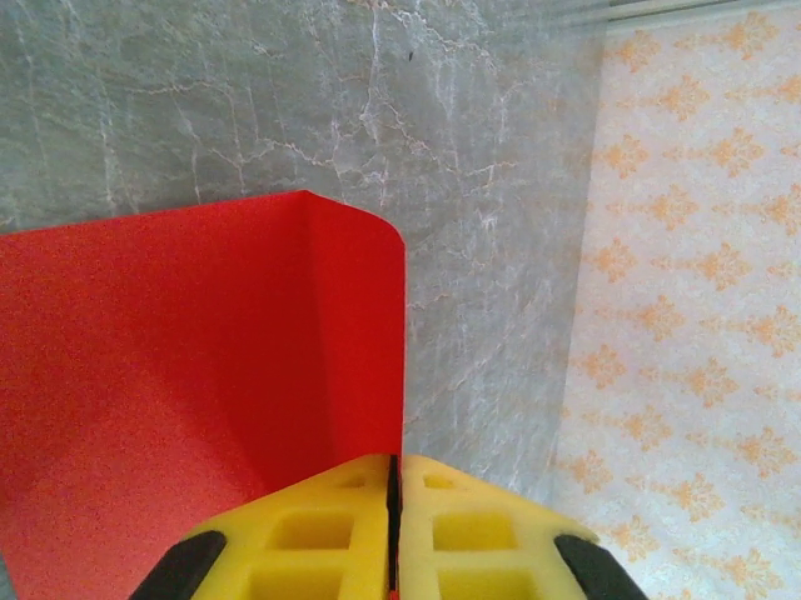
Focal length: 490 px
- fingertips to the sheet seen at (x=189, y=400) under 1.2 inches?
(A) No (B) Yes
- (A) No
